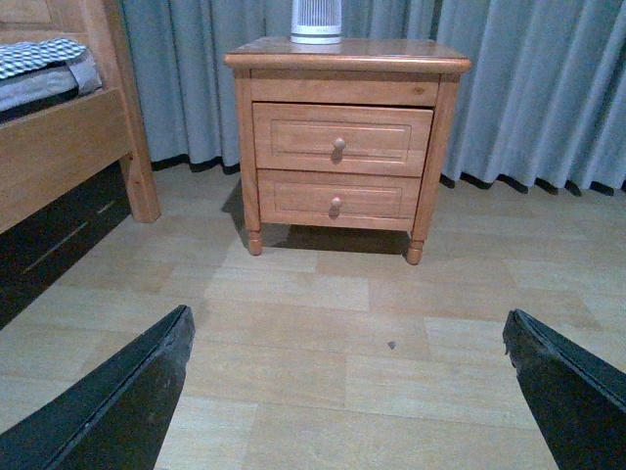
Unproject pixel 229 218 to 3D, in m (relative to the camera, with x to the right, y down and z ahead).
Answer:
(-0.257, -0.067, 1.208)

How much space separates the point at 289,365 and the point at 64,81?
0.735 metres

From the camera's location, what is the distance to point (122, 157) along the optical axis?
3.318ft

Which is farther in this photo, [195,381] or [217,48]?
[217,48]

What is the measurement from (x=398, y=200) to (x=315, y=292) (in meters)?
0.281

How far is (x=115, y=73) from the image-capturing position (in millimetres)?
899

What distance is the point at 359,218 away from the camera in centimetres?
89.8

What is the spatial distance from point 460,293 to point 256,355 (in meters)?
0.489

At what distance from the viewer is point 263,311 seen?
843 mm

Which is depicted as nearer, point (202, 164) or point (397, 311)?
point (397, 311)

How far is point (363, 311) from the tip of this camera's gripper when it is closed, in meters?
0.764

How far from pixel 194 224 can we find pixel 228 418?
681mm

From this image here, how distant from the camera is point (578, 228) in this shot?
116.5cm

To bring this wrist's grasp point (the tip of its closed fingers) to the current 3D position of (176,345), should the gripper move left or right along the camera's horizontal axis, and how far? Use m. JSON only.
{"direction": "left", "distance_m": 0.040}

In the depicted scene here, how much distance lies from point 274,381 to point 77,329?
423mm

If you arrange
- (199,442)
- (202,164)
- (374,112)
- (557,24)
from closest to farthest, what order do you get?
(199,442) → (374,112) → (557,24) → (202,164)

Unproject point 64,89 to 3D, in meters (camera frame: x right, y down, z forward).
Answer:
(-0.514, -0.312, 0.800)

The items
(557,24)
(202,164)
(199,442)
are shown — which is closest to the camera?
(199,442)

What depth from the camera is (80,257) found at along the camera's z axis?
39.54 inches

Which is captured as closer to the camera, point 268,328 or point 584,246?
point 268,328

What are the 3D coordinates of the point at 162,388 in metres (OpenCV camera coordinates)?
(-0.033, 0.032, 0.084)

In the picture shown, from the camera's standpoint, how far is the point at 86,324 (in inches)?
31.29

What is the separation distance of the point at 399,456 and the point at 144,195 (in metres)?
0.901

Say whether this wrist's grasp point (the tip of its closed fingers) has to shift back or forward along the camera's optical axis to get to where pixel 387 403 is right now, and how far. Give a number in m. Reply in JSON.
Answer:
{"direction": "forward", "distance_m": 0.544}

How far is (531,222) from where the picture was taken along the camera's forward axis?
1.194 m

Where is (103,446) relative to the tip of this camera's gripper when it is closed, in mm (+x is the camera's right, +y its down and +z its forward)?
(-45, 14, -36)

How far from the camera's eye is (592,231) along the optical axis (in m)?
1.154
